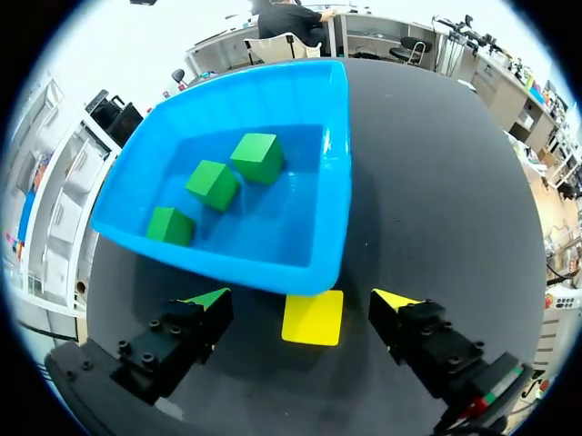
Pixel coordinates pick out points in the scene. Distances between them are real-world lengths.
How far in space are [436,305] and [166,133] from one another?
305 mm

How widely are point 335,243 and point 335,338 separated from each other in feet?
0.19

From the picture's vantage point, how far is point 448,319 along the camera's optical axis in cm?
9.7

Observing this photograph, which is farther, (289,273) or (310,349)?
(310,349)

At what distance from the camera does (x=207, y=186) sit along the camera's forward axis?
0.13 metres

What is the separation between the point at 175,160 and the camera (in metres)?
0.20

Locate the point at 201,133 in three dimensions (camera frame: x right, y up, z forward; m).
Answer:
(-0.129, 0.116, 0.208)

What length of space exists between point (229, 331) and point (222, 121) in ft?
0.70

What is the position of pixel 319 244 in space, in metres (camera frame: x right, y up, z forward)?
(0.006, -0.007, 0.062)

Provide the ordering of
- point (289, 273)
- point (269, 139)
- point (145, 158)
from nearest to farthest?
1. point (289, 273)
2. point (269, 139)
3. point (145, 158)

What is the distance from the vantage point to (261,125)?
0.624 feet

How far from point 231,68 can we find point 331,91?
294.2 centimetres

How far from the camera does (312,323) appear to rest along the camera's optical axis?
8.9 cm

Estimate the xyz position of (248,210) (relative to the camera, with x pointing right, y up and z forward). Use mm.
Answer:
(-42, 10, 152)

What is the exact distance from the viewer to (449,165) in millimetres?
145

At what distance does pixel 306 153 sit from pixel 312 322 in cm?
13.6

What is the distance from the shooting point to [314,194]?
0.15 m

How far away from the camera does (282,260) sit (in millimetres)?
133

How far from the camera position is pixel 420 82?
211 mm

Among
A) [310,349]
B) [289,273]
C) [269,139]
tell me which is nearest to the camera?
[289,273]

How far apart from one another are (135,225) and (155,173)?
0.224 ft

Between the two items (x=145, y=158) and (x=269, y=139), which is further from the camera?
(x=145, y=158)

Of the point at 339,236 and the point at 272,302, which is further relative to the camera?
the point at 272,302
